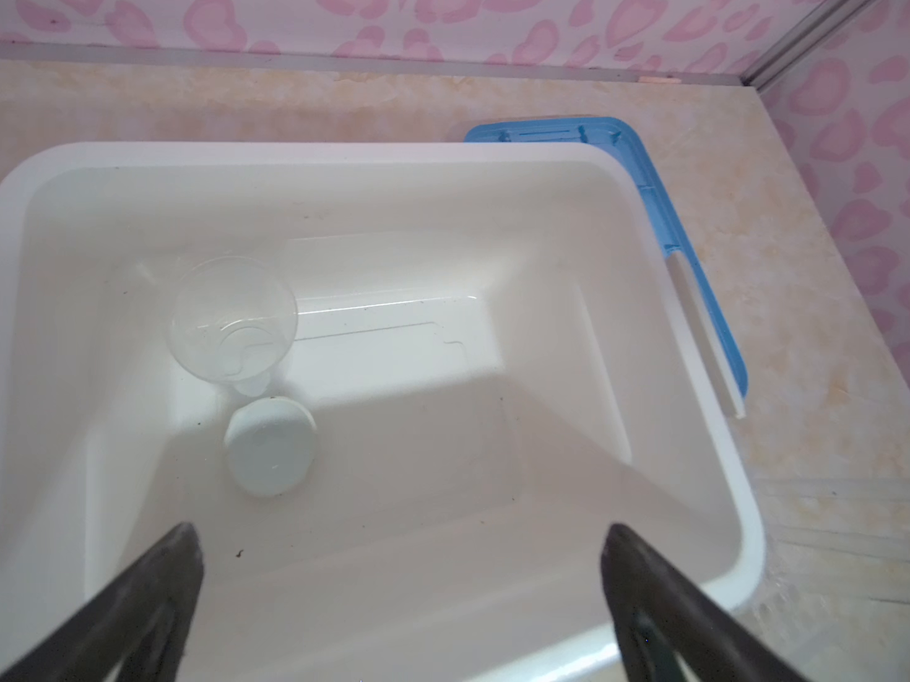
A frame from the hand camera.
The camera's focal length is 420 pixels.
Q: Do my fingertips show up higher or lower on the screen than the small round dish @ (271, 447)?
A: lower
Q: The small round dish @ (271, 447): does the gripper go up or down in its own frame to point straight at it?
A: down
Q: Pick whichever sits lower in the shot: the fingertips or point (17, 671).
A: point (17, 671)
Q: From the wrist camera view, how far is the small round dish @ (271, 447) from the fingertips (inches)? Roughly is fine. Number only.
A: 9
